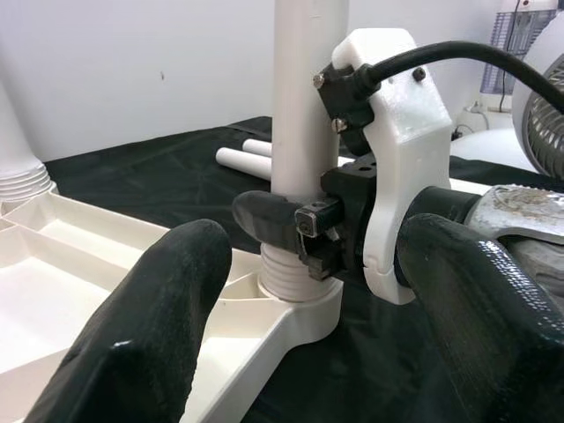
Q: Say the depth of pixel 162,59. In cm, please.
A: Roughly 55.5 cm
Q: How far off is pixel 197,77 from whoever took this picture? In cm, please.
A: Roughly 60.7 cm
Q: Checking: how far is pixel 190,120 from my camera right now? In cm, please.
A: Roughly 62.1 cm
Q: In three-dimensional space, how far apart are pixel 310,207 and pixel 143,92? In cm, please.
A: Roughly 48.5 cm
